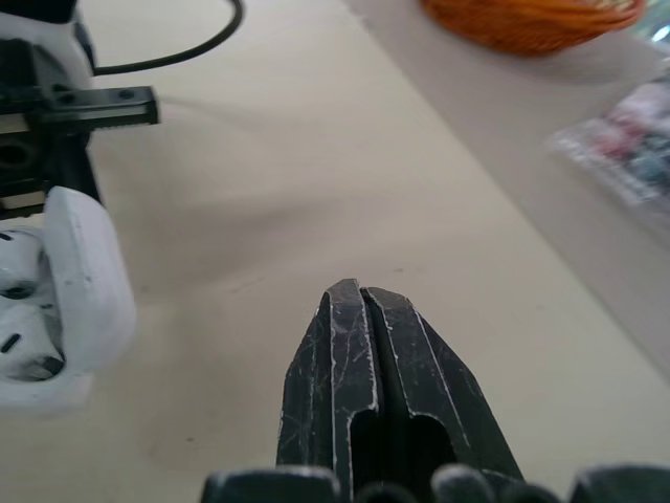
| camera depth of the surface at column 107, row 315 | 10 cm. |
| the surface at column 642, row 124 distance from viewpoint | 30 cm. |
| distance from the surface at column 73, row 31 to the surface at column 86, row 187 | 6 cm. |
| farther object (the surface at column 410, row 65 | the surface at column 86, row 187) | The surface at column 410, row 65. |
